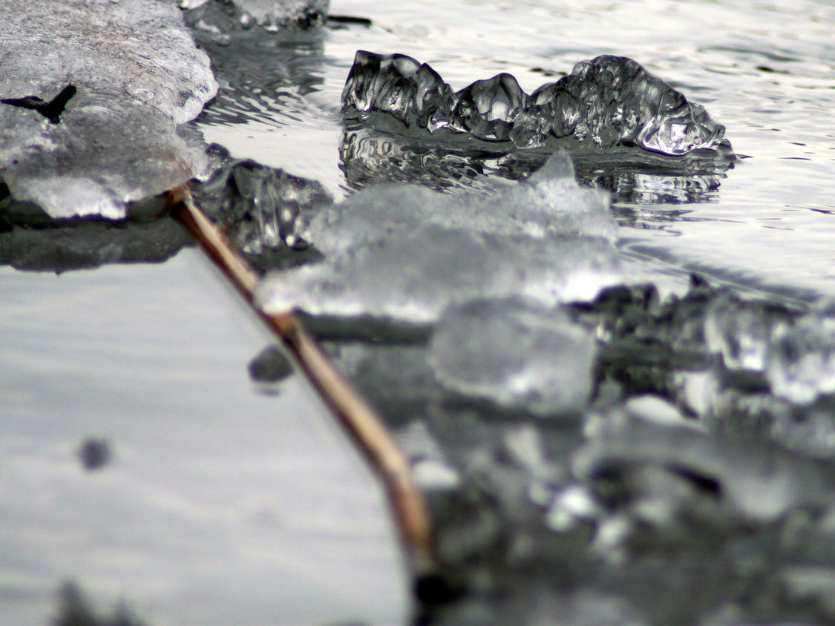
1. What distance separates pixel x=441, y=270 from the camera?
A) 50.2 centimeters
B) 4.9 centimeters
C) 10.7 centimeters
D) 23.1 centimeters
A)
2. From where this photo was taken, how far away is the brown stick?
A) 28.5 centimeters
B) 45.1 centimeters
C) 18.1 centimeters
B)
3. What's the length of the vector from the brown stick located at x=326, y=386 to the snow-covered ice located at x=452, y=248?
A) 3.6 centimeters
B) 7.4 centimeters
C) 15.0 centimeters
B)
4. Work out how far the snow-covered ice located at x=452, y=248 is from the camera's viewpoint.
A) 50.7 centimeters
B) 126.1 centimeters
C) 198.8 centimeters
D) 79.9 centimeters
A)
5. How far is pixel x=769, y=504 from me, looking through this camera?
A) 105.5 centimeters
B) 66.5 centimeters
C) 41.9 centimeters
C)
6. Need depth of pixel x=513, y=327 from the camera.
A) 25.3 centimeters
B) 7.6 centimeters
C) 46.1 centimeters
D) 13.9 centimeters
C)
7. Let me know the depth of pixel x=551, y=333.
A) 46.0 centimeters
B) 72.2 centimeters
A)
